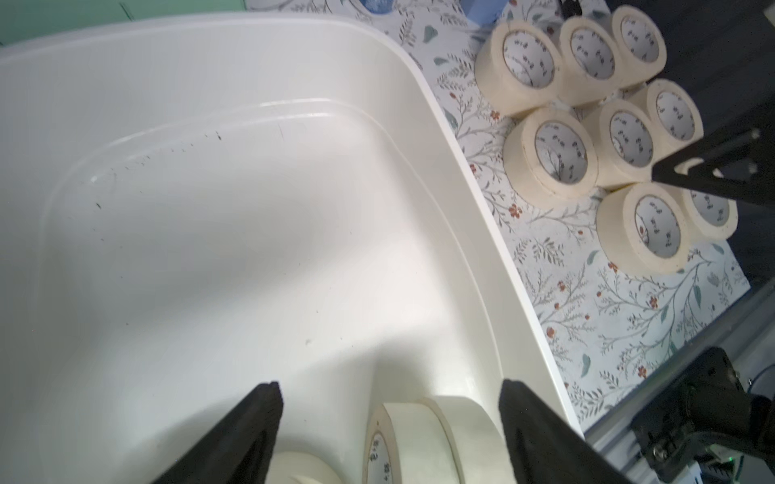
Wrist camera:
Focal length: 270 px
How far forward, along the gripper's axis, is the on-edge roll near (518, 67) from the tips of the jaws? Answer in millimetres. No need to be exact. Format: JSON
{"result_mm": 372}

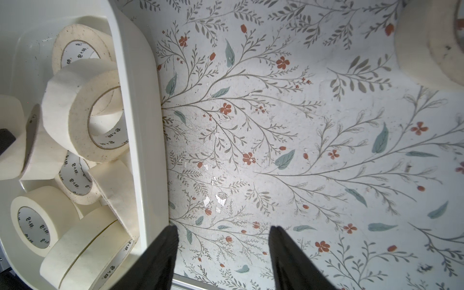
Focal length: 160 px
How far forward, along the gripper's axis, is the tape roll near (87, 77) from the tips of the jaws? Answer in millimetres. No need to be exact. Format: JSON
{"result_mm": 106}

